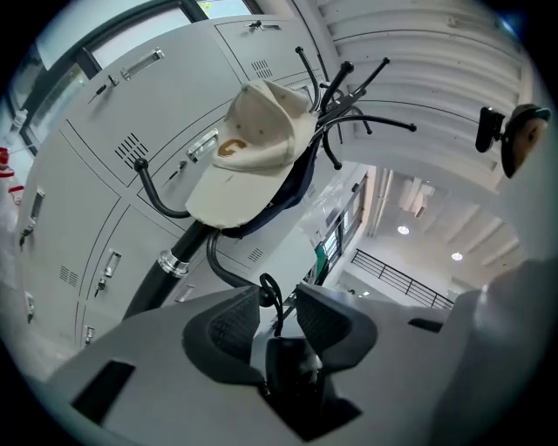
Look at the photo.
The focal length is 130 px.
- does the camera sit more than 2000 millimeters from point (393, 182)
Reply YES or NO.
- YES
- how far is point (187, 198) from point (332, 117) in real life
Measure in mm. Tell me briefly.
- That's roughly 415 millimeters.
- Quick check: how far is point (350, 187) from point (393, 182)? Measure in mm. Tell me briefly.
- Straight line: 2927 millimeters.
